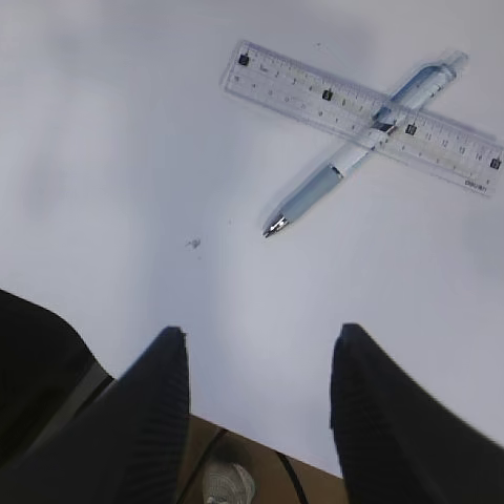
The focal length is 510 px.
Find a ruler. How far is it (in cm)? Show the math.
Pixel: (429, 142)
Edges: (230, 63), (500, 171)
Size in the image = √((500 - 230)² + (171 - 63)²) = 291 px
Physical size ≈ 16.1 cm
Depth = focal length · physical size / size in the image = 510 · 16.1 / 291 = 28.2 cm
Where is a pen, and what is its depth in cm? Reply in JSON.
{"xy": [429, 81], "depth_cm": 28.5}
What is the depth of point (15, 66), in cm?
27.7
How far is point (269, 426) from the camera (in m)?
0.321
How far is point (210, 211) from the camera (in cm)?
29.6
